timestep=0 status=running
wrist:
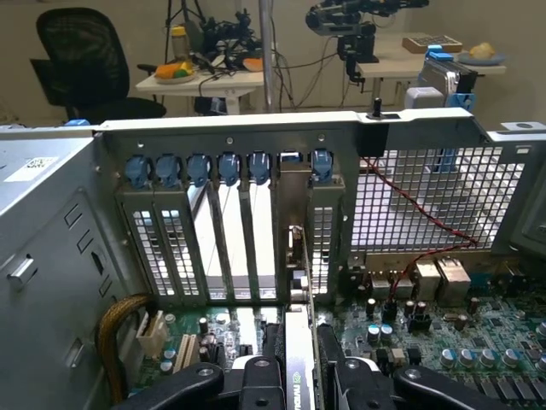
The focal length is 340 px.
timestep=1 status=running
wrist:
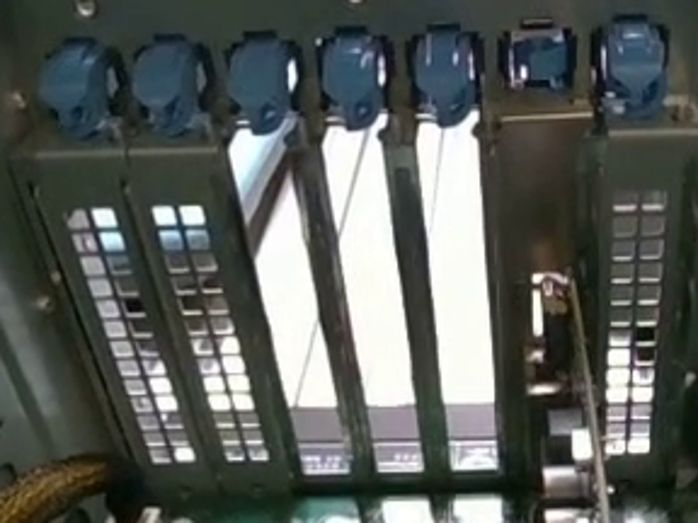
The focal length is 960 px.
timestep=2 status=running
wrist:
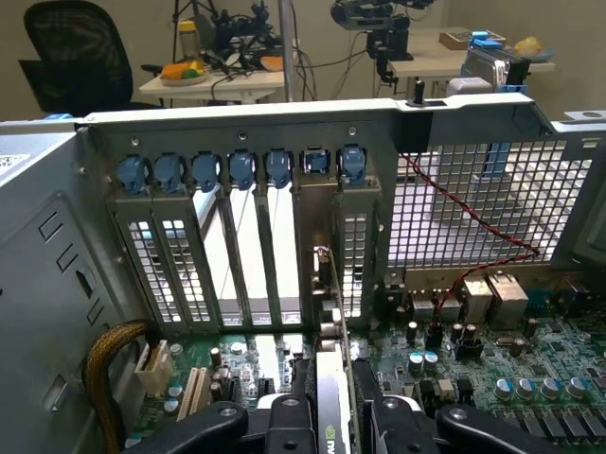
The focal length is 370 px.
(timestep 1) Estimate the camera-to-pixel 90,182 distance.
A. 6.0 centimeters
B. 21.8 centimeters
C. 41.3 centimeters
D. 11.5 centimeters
B
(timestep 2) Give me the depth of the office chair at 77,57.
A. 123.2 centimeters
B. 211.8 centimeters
B
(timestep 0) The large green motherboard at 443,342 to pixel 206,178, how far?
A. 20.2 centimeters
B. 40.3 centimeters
A
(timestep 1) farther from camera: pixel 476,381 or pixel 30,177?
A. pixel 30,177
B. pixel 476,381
B
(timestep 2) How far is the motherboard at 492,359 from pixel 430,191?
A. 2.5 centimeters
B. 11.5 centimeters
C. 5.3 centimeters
B
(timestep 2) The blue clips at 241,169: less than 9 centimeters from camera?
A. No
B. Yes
A
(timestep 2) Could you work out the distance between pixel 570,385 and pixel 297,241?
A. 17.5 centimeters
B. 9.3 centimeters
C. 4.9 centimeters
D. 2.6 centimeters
A
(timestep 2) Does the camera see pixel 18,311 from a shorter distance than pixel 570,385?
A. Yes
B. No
A
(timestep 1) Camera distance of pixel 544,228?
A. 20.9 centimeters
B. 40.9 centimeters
A
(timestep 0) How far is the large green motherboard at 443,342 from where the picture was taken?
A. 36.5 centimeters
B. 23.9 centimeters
B
